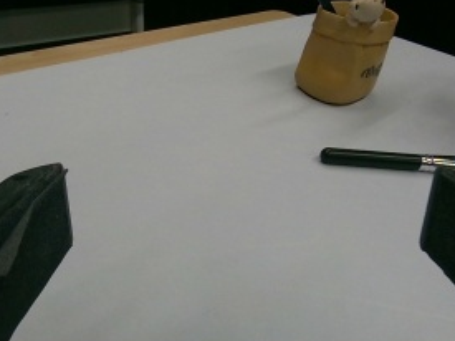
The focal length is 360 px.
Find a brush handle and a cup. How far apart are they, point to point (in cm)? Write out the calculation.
Brush handle: at (394, 161), depth ≈ 26.6 cm
Cup: at (338, 68), depth ≈ 32.3 cm
Gap in the image plane ≈ 8.6 cm
Depth gap = 32.3 - 26.6 = 5.7 cm
Total distance = sqrt(gap in the image plane^2 + depth gap^2) = sqrt(8.6^2 + 5.7^2) = 10.3 cm
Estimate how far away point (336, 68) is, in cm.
32.4
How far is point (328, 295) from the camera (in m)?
0.18
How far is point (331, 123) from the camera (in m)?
0.32
